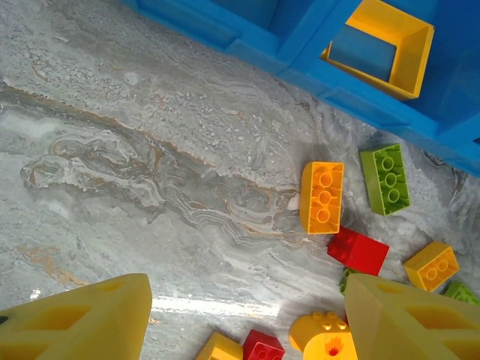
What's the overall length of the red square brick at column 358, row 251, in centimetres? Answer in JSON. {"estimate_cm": 5.0}
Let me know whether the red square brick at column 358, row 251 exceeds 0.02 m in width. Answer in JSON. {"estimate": true}
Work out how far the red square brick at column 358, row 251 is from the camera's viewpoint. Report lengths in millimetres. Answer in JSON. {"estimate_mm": 264}
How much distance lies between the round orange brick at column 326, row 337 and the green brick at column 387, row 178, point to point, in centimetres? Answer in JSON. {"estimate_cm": 15.9}
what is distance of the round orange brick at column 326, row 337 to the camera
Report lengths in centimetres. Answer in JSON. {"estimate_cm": 26.4}
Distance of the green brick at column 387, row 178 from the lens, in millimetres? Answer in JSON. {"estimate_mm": 285}
